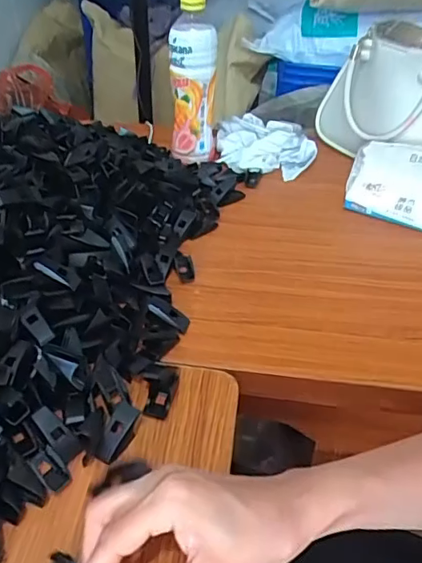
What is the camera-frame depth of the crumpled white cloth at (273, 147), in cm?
75.3
